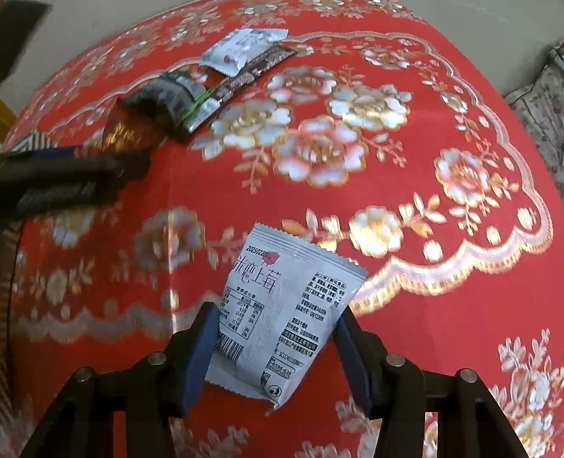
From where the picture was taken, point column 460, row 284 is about 4.8 in away.
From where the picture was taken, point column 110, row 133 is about 5.9 in away.
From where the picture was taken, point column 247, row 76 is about 7.6 in away.
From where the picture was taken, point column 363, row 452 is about 3.6 in away.
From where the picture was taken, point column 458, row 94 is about 7.0 in away.
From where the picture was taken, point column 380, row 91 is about 7.2 in away.
